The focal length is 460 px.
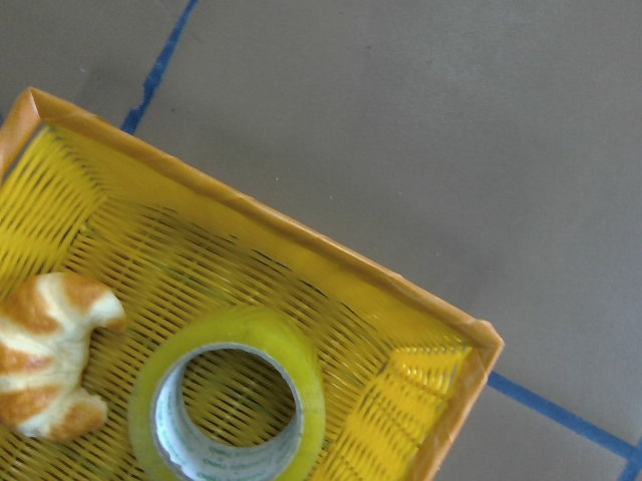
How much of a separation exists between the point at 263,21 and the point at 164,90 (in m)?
0.082

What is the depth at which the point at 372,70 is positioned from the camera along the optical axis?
0.310 m

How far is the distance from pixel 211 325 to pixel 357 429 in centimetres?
11.8

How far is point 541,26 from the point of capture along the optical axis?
0.308 metres

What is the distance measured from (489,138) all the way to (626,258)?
0.395 ft

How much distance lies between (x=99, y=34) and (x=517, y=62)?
0.282 m

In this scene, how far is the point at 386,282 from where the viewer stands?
0.243 m

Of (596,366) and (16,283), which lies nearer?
(16,283)

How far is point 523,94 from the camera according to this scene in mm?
308

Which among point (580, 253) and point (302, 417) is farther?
point (580, 253)

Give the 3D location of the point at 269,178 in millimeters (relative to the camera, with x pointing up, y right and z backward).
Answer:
(40, -35, -311)

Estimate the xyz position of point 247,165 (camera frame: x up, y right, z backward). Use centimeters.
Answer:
(4.9, -5.0, -31.1)

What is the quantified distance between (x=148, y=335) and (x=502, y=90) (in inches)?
11.15

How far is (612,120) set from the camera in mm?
307

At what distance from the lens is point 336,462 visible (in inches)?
11.60

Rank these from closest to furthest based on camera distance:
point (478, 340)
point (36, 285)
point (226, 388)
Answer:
point (478, 340) → point (36, 285) → point (226, 388)

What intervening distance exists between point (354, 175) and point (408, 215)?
4.5 cm

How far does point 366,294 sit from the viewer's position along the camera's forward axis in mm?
265

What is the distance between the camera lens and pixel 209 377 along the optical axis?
0.303m

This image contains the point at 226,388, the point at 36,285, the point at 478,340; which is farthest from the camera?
the point at 226,388

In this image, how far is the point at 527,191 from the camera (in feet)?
1.010

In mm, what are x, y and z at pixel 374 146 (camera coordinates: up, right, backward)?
(62, 35, -310)

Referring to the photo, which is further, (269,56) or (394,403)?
(269,56)
